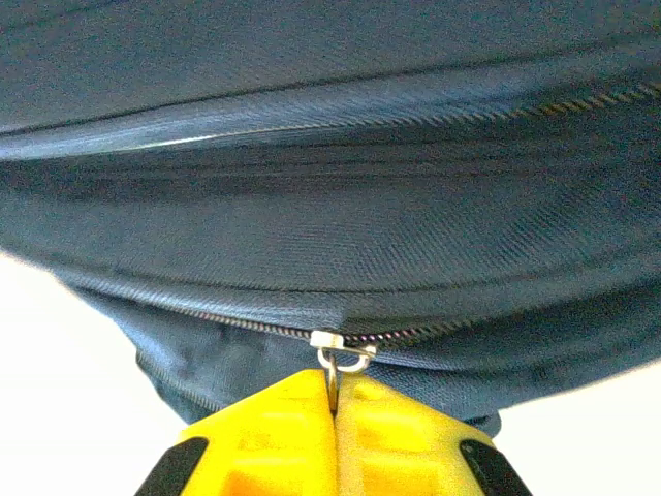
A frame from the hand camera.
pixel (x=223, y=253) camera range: 116 millimeters
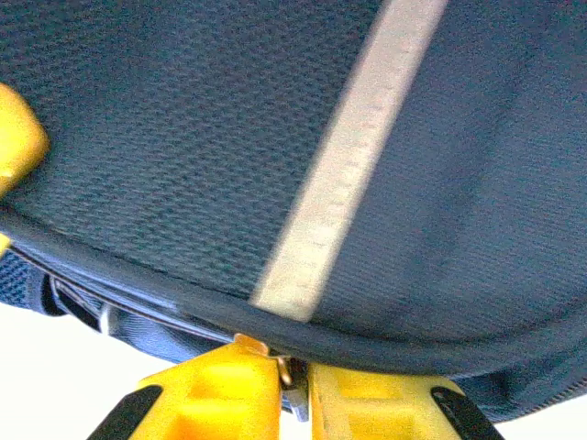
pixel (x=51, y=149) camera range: 73 millimeters
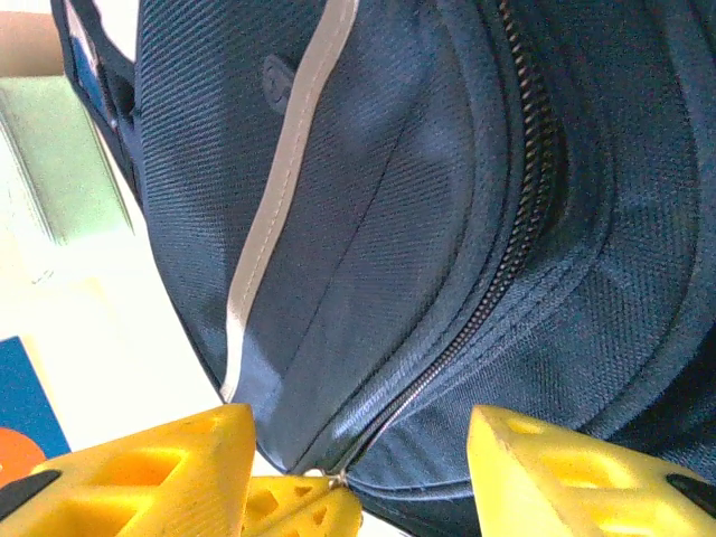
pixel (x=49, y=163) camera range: 476 millimeters
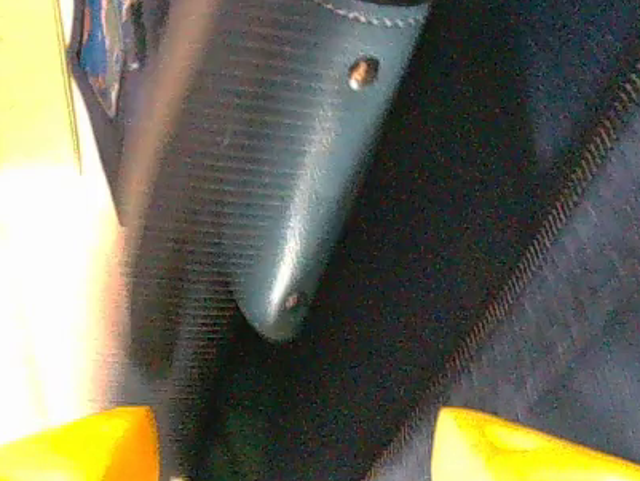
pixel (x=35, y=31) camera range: 520 millimeters
